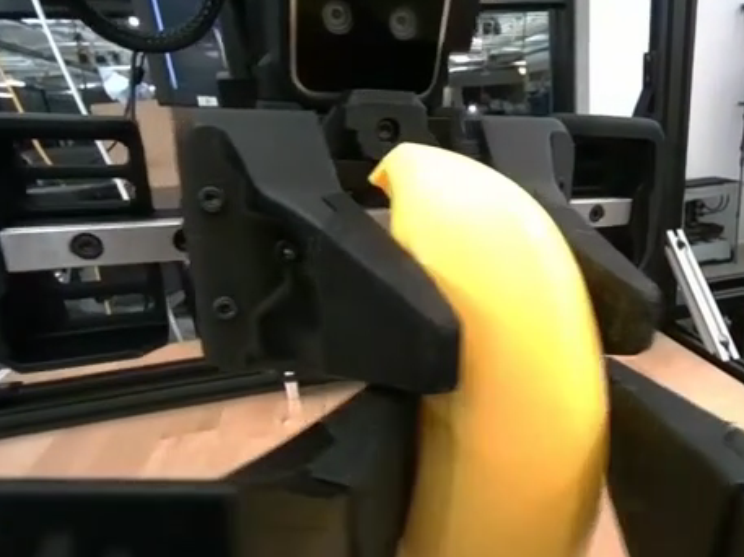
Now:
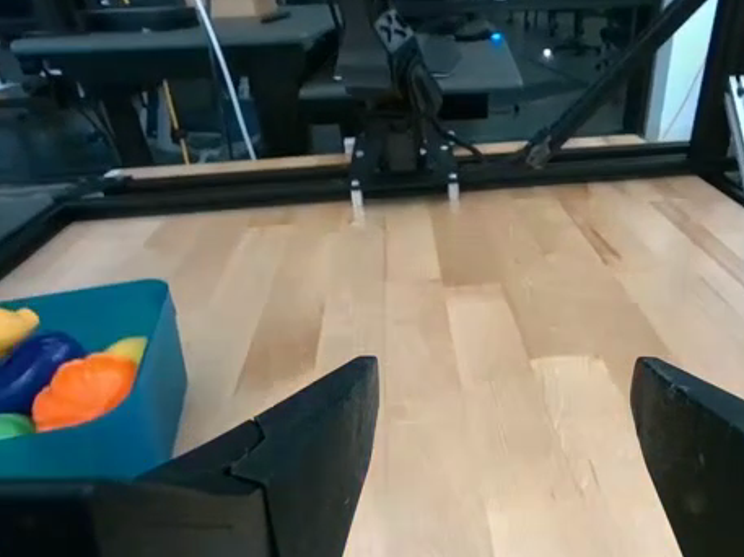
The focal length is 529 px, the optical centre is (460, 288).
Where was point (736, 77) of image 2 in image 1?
[673, 231]
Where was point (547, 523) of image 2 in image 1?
out of view
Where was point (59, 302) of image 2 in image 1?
out of view
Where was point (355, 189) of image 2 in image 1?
[289, 380]
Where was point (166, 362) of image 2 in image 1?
out of view
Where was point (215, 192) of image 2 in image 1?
[122, 396]
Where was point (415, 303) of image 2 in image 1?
hidden
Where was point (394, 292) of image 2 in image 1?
hidden
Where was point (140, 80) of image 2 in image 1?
hidden
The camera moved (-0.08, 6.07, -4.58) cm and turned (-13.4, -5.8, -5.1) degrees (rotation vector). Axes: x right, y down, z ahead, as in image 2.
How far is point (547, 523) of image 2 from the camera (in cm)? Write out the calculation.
Match in image 1: out of view, so can't triangulate
Depth ≈ 24.5 cm
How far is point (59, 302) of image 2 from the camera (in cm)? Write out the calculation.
Match in image 1: out of view, so can't triangulate
Depth ≈ 30.6 cm
